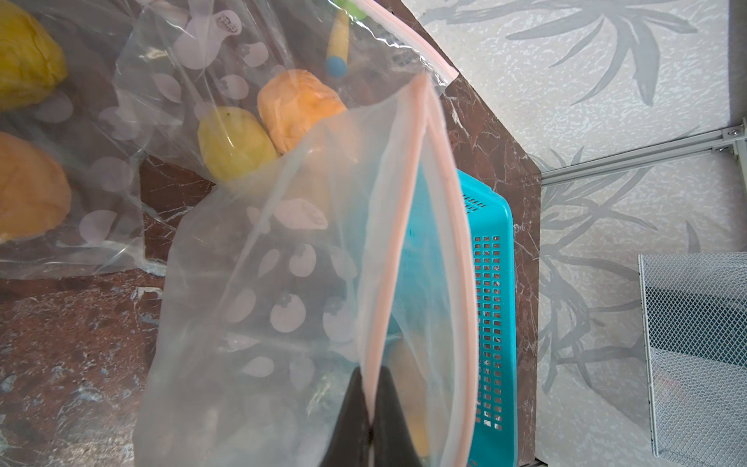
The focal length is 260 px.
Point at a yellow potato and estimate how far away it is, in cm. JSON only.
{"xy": [237, 148], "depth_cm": 18.5}
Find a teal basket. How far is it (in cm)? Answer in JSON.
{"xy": [494, 451], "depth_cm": 34.6}
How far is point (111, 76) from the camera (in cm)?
20.5
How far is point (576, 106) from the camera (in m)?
0.599
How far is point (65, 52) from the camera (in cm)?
19.0
